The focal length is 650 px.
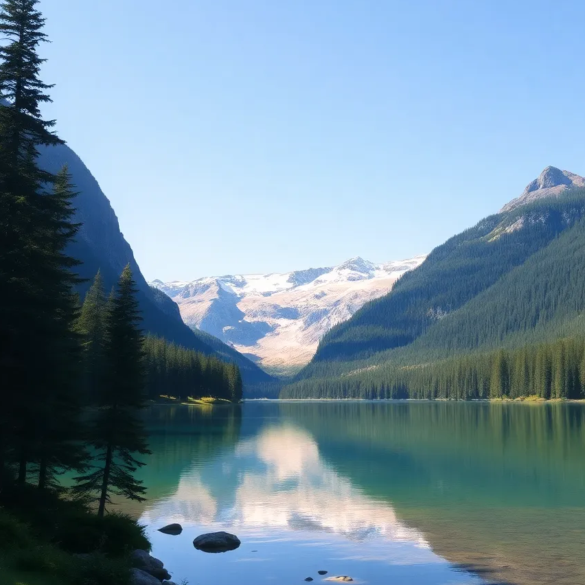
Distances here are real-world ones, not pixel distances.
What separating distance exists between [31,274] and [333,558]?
20.2 metres

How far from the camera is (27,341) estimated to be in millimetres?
29568

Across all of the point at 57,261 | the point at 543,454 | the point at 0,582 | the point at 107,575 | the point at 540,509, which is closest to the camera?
the point at 0,582

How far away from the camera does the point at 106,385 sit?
3896cm

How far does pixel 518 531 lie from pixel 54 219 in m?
30.9

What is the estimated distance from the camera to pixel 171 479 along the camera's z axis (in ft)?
195

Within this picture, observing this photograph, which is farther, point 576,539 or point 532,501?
point 532,501

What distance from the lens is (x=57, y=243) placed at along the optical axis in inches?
1356

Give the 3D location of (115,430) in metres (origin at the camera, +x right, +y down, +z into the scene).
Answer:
(-10.25, 8.03, 38.28)

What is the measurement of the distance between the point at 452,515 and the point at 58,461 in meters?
24.6

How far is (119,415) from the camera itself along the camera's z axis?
38.9 m

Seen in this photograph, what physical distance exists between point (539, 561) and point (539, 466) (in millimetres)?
35315

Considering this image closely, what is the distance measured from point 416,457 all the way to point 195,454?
85.0ft

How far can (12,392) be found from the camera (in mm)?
29356

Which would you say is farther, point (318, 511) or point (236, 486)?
point (236, 486)

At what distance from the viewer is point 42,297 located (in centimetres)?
3003

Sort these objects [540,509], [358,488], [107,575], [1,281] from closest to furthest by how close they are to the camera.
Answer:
[107,575]
[1,281]
[540,509]
[358,488]

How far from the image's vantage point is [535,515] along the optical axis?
4175cm

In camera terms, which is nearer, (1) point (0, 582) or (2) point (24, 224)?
(1) point (0, 582)

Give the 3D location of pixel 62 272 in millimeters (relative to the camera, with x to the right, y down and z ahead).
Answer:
(-11350, -967, 32522)

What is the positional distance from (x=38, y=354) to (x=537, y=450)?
63.5 metres

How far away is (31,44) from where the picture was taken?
3244cm

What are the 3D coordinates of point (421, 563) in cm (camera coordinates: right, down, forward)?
(627, 1311, 3161)
